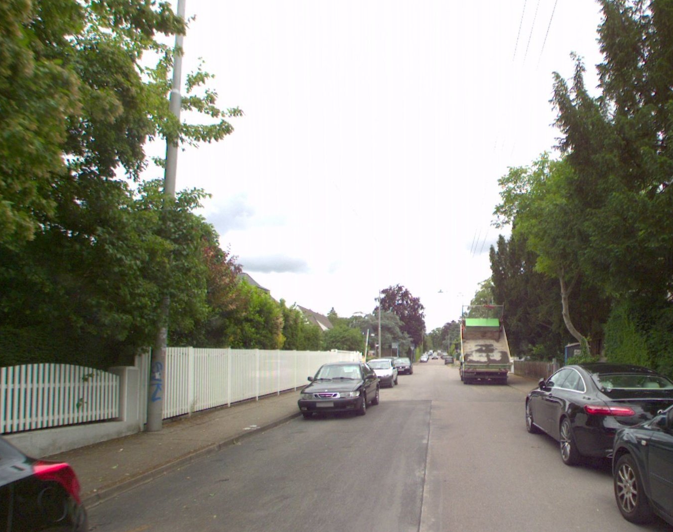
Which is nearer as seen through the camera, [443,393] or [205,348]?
[205,348]

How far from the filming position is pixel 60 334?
8.81 meters

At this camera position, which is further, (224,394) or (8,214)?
(224,394)

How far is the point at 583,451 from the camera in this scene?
5.72 metres

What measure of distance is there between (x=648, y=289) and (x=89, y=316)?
14.3 meters

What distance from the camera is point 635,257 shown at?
32.5ft

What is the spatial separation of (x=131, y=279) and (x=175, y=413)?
363 centimetres

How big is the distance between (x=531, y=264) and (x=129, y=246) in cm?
1878

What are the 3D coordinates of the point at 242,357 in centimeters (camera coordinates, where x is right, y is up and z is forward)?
(-271, -277, 1507)

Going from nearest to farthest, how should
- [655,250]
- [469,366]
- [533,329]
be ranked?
[655,250] → [469,366] → [533,329]

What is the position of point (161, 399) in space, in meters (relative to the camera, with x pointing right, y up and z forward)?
(-3.38, -2.65, 10.07)

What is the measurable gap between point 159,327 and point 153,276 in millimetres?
1135

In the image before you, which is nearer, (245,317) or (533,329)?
(245,317)

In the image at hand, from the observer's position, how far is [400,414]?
1230 centimetres

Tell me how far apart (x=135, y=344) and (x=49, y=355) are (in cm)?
181

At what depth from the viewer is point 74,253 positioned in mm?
8522

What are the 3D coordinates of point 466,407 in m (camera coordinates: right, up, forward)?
(3.84, -4.07, 13.42)

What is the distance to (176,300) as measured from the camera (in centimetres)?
1025

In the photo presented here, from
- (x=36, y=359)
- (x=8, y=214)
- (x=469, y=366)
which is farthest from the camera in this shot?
(x=469, y=366)

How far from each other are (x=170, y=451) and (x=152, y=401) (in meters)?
2.20

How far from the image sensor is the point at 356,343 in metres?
38.6

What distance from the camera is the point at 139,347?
9411 millimetres

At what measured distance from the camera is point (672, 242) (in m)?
10.3
